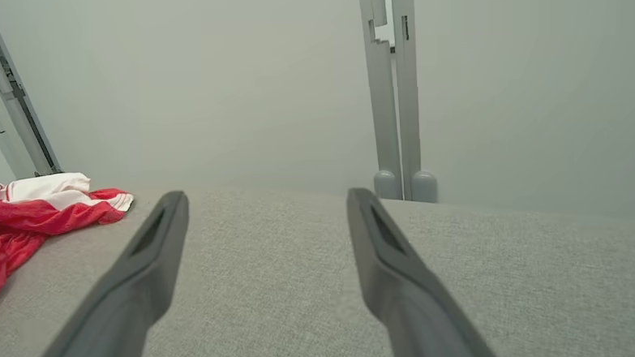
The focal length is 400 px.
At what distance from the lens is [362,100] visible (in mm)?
718

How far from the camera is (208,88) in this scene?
2.693ft

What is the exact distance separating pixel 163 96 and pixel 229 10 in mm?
274

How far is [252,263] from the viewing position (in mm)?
343

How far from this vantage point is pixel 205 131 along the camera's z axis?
87.8 centimetres

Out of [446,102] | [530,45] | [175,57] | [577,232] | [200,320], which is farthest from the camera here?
[175,57]

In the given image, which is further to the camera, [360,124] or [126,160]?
[126,160]

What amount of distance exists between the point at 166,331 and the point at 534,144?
0.594 m

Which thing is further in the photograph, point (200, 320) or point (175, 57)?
point (175, 57)

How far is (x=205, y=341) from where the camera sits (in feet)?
0.885

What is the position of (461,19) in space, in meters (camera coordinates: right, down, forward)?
(0.205, -0.231, 0.607)

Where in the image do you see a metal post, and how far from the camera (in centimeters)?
(391, 41), 65.7 centimeters

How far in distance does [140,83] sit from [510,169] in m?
0.771

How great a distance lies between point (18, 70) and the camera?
40.18 inches

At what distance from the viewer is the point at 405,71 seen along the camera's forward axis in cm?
67.1

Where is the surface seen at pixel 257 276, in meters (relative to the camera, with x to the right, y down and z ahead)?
(-0.050, 0.081, 0.327)

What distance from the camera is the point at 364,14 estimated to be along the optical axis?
650 millimetres

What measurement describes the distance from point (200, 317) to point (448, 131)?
20.94 inches
